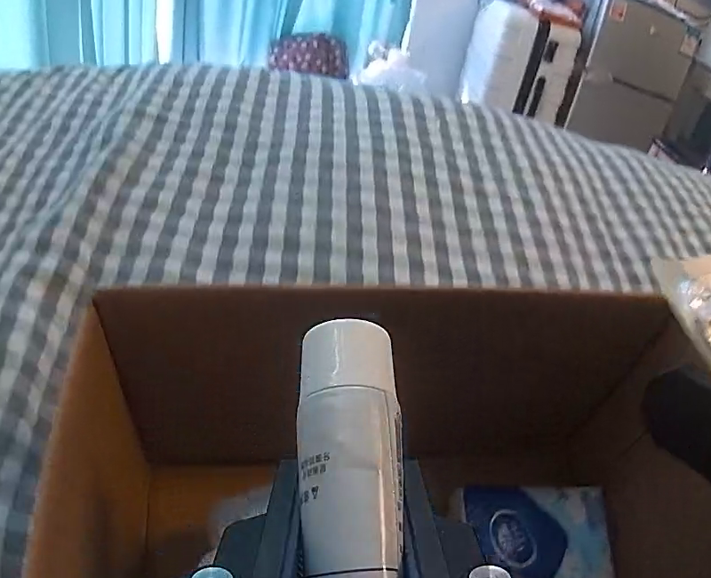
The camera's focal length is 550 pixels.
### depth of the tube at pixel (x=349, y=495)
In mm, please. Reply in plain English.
I'd estimate 87 mm.

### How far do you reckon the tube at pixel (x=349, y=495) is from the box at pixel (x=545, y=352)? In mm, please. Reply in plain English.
The distance is about 127 mm.

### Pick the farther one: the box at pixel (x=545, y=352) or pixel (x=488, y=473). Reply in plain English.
Pixel (x=488, y=473) lies farther out.

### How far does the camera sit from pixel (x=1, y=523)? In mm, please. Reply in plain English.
Looks like 165 mm.

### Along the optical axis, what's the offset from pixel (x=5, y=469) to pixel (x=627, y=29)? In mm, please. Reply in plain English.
Around 1289 mm deeper.

